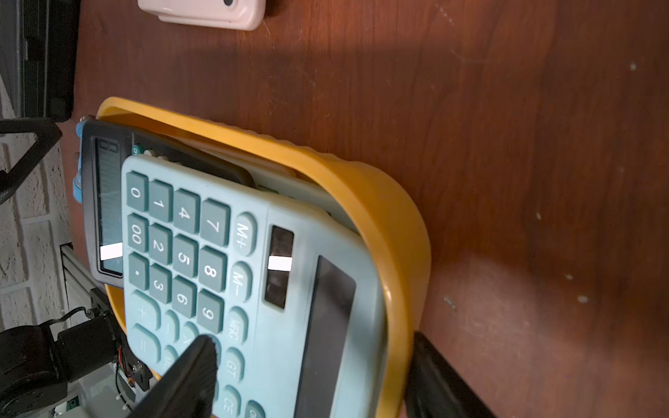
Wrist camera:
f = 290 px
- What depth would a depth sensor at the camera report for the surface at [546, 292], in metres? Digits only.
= 0.12
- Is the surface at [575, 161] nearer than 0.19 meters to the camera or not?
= Yes
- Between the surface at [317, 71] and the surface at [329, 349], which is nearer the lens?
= surface at [329, 349]
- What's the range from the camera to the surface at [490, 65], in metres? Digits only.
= 0.11
